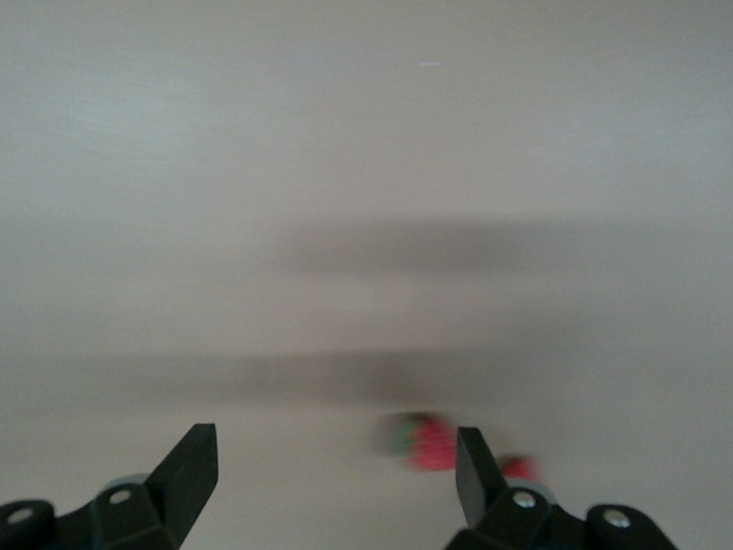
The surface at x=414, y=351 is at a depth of 0.263 metres.
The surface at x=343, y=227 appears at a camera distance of 0.244 metres.
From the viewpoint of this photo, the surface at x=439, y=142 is 0.238 metres away.
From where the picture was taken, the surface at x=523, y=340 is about 0.268 metres away.
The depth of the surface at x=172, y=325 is 0.248 metres.
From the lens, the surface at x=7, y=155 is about 0.222 metres away.
